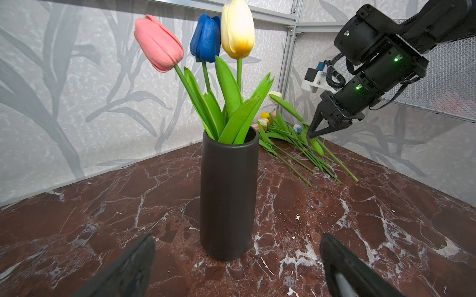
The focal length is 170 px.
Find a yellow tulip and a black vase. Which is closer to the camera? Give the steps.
Yellow tulip: pixel (237, 17), depth ≈ 16.1 cm
Black vase: pixel (228, 161), depth ≈ 19.5 cm
Compare the depths: 16.1 < 19.5
Answer: yellow tulip
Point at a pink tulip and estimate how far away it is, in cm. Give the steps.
Pixel: (159, 43)
Edges: (143, 51), (171, 32)
Span in pixels = √((171 - 143)² + (51 - 32)²) = 34 px
Actual span ≈ 3.3 cm
Depth = focal length · actual span / span in pixels = 170 · 3.3 / 34 = 16.5 cm
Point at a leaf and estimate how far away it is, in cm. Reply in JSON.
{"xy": [232, 95], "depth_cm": 19.4}
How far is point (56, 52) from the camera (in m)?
0.34
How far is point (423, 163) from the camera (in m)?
0.53
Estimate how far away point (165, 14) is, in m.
0.43
